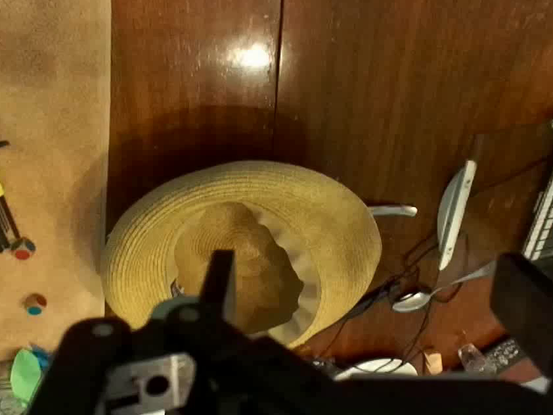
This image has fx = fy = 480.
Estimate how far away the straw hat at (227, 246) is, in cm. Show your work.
Physical span ≈ 30.9 cm
Edges: (111, 231), (377, 266)
Span in pixels = √((377 − 111)² + (266 − 231)²) = 268 px
Distance from the camera = focal length × physical span ÷ span in pixels = 480 × 30.9 ÷ 268 = 55.3 cm
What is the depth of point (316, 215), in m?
0.53
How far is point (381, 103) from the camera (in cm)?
59.6
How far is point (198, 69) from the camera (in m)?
0.52
